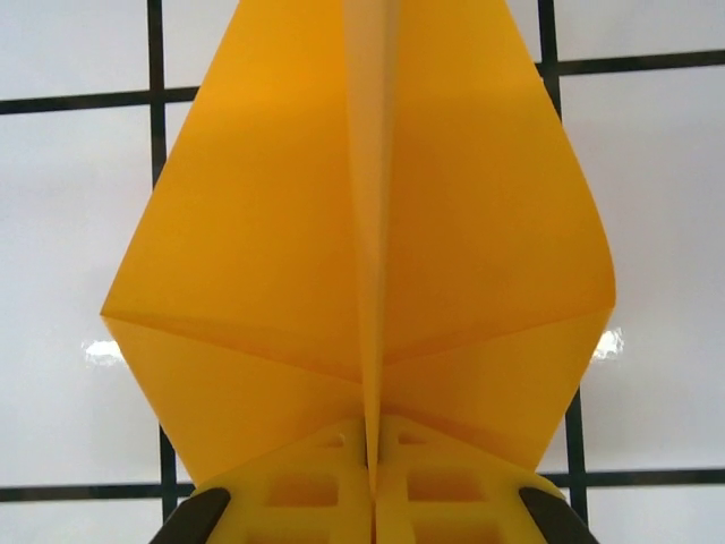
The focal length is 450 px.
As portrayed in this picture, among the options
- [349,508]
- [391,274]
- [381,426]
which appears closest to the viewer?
[349,508]

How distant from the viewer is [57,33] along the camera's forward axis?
117mm

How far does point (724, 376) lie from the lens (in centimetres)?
10.6

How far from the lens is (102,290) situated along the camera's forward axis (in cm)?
11.3

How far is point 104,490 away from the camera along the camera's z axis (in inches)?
4.40

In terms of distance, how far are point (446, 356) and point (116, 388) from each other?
0.272ft

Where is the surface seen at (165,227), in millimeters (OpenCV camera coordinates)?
(-48, -12, 110)

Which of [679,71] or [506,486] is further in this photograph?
[679,71]

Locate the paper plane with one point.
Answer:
(363, 227)

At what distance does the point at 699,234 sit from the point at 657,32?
0.051 m

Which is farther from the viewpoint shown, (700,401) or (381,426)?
(700,401)

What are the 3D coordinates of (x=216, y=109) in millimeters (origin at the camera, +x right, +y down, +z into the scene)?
(-36, -41, 110)

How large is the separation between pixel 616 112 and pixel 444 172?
1.82 inches

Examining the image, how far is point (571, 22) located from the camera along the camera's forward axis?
0.111m

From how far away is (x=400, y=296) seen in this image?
4.12 inches

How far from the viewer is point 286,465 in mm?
71

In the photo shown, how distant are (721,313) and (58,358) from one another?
165 millimetres

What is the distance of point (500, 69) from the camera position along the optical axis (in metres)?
0.107
